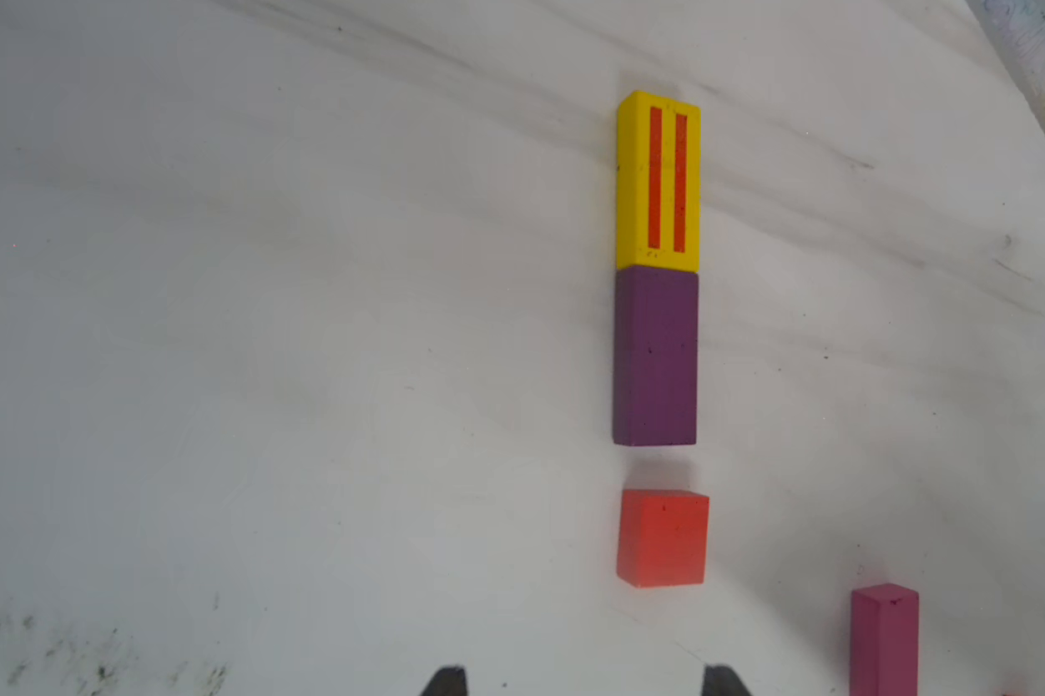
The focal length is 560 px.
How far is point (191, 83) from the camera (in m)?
0.151
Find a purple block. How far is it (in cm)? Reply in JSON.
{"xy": [658, 295], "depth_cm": 19.9}
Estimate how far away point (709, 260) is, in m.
0.227
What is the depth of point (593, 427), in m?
0.203
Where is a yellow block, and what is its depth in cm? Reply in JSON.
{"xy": [658, 123], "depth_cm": 19.9}
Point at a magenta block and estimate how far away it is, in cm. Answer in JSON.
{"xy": [880, 603], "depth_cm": 24.9}
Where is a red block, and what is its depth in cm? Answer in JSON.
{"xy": [663, 516], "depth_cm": 19.8}
